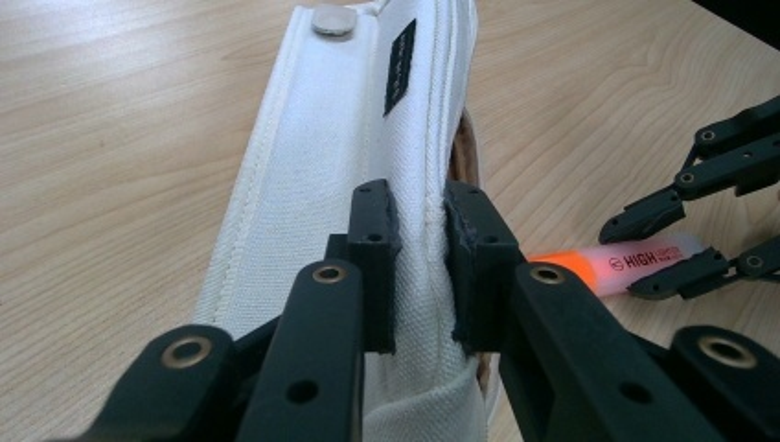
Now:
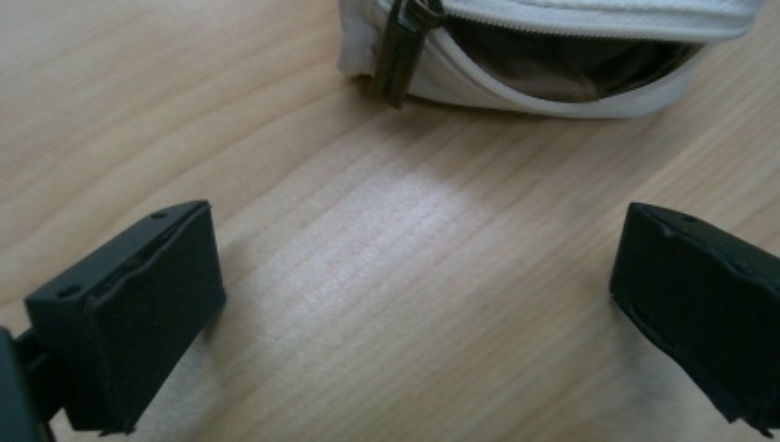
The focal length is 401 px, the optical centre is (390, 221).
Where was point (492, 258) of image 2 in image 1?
out of view
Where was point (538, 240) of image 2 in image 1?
out of view
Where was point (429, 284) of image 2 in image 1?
out of view
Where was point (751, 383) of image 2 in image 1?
on the gripper
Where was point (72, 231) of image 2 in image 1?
out of view
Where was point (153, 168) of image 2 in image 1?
out of view
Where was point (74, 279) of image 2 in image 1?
on the gripper
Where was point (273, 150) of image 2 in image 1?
out of view
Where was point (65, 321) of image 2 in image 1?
on the gripper
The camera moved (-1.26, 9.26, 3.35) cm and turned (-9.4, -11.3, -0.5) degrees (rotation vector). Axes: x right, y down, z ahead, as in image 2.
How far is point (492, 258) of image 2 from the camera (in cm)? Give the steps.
Same point in image 1: out of view, so can't triangulate
Depth ≈ 10.0 cm
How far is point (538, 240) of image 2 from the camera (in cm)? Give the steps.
Same point in image 1: out of view, so can't triangulate
Depth ≈ 10.2 cm
